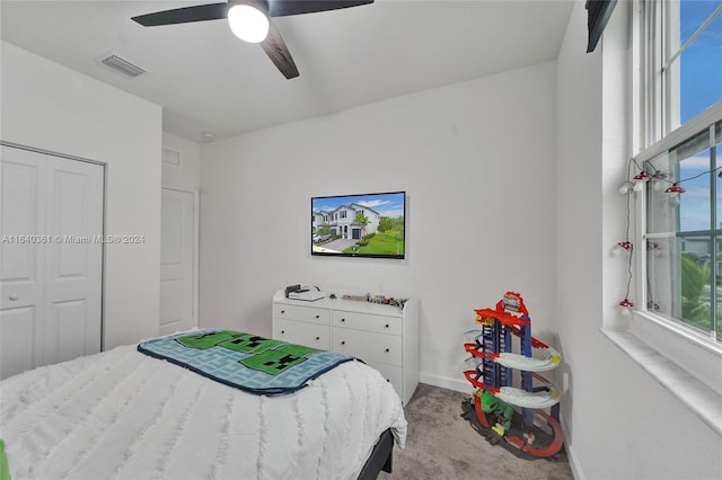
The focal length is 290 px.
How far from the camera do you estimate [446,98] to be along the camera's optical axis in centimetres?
254

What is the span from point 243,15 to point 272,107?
5.63ft

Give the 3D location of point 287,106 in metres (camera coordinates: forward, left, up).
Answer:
(2.94, 0.75, 1.36)

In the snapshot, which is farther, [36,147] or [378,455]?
[36,147]

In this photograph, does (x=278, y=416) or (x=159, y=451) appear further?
(x=278, y=416)

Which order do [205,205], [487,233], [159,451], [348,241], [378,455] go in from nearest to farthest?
[159,451] → [378,455] → [487,233] → [348,241] → [205,205]

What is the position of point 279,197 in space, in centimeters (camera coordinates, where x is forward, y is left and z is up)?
(339, 96, 50)

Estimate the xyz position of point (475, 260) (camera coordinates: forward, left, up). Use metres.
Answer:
(2.43, -0.96, -0.18)

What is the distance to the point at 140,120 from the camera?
275 centimetres

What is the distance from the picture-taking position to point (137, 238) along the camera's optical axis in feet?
8.98

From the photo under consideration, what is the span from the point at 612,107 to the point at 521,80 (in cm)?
126

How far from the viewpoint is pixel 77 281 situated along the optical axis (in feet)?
7.85

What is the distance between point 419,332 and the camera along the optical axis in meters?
2.62

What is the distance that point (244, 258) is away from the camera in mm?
3619

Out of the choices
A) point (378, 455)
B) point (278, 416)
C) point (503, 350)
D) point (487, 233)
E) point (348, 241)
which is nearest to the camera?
point (278, 416)

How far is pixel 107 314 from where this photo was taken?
2.54 metres

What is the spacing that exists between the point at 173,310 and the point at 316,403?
10.9 feet

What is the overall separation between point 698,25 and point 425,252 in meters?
1.94

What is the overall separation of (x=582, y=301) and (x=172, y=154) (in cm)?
432

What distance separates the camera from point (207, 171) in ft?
12.8

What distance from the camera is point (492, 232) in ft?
7.79

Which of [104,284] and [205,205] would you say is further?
[205,205]

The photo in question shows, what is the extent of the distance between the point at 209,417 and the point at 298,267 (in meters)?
2.25
